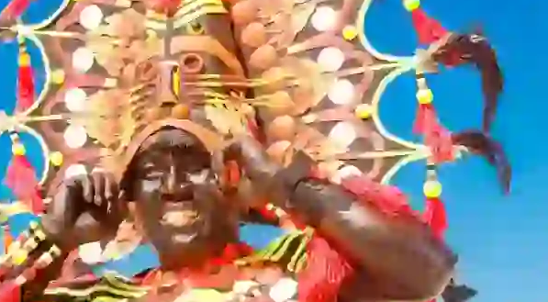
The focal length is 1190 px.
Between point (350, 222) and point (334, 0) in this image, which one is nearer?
point (350, 222)

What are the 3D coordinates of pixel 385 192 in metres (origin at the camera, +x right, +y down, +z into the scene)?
(0.14, 0.05, 1.46)

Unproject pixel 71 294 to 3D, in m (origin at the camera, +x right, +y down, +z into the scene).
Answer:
(-0.26, 0.18, 1.52)

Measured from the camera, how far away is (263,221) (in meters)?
1.65

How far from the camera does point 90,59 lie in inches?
66.6

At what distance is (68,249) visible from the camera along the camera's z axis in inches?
57.4

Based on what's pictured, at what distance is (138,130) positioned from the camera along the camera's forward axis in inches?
59.3

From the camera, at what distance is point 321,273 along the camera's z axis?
1.41m

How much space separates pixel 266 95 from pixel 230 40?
92 millimetres

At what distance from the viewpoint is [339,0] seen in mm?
1661

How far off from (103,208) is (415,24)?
49 centimetres

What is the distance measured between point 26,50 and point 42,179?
0.19 metres

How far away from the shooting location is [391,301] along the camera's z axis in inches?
56.0

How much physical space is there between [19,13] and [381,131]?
0.55 metres

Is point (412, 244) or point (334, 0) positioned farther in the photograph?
point (334, 0)

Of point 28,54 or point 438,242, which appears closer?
point 438,242

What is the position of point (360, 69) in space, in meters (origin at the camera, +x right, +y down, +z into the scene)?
(0.12, -0.11, 1.63)

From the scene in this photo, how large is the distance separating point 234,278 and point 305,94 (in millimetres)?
299

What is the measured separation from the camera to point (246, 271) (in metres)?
1.48

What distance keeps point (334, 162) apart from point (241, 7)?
259 millimetres

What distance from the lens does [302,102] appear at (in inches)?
64.4
